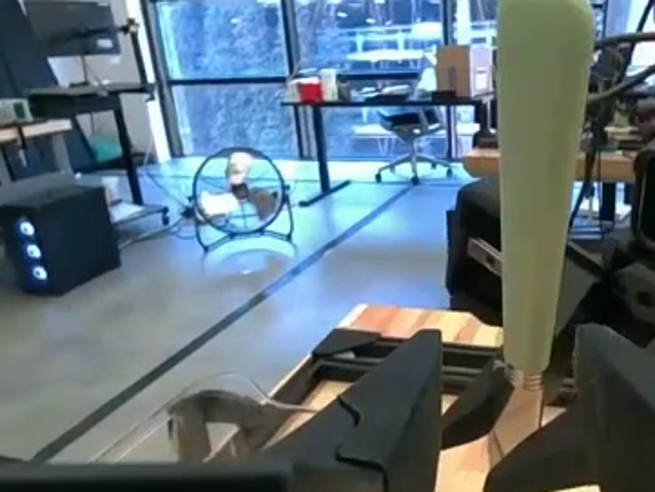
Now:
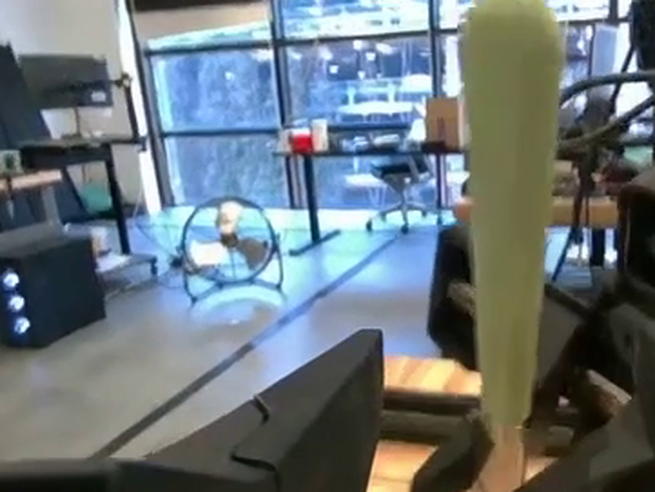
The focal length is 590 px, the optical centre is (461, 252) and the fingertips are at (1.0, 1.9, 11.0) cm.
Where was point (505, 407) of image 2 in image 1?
[526, 361]
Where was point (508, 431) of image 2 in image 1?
[528, 379]
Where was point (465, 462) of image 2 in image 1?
[483, 409]
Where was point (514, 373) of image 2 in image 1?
[536, 332]
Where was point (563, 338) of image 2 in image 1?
[579, 295]
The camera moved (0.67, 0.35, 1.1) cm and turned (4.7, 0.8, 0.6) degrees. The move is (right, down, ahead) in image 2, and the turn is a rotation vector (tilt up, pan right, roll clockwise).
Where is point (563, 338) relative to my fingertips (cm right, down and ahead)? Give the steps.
Match in image 1: (579, 295)
Lens distortion: small
With the camera's turn undone = (579, 295) rotated by (-4.7, -0.8, -0.6) degrees = (572, 343)
Shift in x = 572 - 563 = 9 px, too small to triangulate
Depth by eye ≈ 19.9 cm
Right of the camera = (x - centre x) × depth / focal length = (563 - 461) × 19.9 / 590 = 3.4 cm
Down from the camera = (y - centre y) × depth / focal length = (338 - 252) × 19.9 / 590 = 2.9 cm
Offset = (right, down, depth) - fingertips = (3.4, 2.9, 19.9) - (1.0, 1.9, 11.0) = (2.4, 1.0, 8.9) cm
Would closing now pinch that exact spot? no
